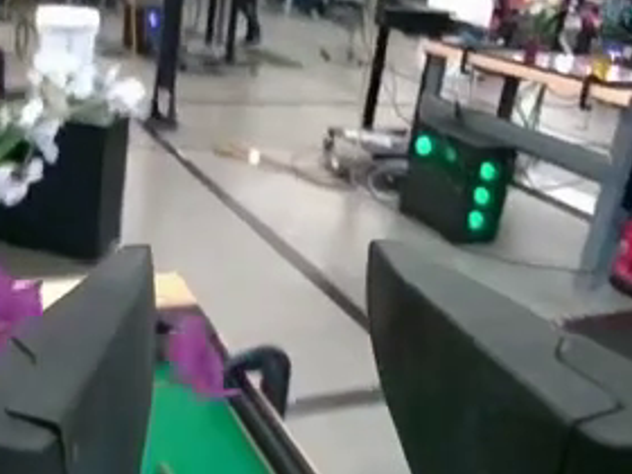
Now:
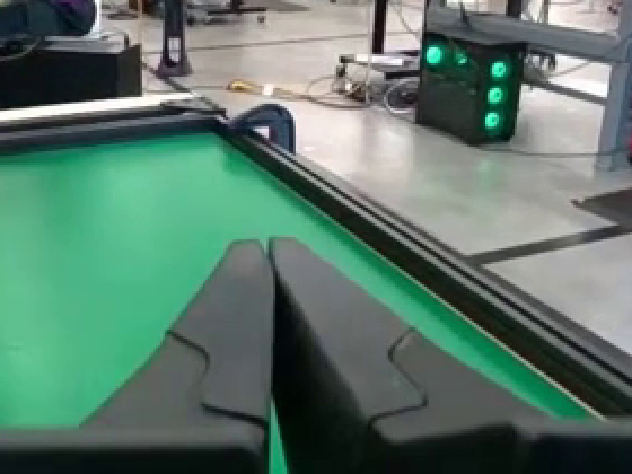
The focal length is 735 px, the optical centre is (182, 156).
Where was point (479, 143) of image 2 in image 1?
[460, 242]
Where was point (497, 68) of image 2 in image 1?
[486, 169]
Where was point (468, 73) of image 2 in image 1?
[456, 170]
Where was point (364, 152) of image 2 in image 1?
[343, 241]
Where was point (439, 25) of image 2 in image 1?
[431, 117]
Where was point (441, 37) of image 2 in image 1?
[432, 130]
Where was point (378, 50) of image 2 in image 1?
[367, 125]
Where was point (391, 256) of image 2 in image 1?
out of view
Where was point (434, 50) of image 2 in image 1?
[424, 141]
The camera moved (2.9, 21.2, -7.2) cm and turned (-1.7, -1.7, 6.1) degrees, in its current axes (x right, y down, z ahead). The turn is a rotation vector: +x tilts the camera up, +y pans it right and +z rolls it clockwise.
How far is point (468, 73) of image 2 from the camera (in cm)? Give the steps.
In image 1: (456, 170)
Lens distortion: small
Corrected for the turn = (456, 170) rotated by (1.7, 1.7, -6.1) degrees = (480, 118)
Disparity in y = 118 - 73 = 45 px
Pixels from centre = 118 - 156 = -38 px
Depth = (focal length · move down - pixels from centre · move ahead) / disparity = (735 · 21.2 - (-38) · (-7.2)) / 45 = (15582 - 273.6) / 45 = 15308.4 / 45 = 340.2 cm
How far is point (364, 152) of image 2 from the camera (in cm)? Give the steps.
In image 1: (343, 241)
Lens distortion: small
Corrected for the turn = (343, 241) rotated by (1.7, 1.7, -6.1) degrees = (373, 201)
Disparity in y = 201 - 152 = 49 px
Pixels from centre = 201 - 156 = 45 px
Depth = (focal length · move down - pixels from centre · move ahead) / disparity = (735 · 21.2 - 45 · (-7.2)) / 49 = (15582 - (-324)) / 49 = 15906 / 49 = 324.6 cm
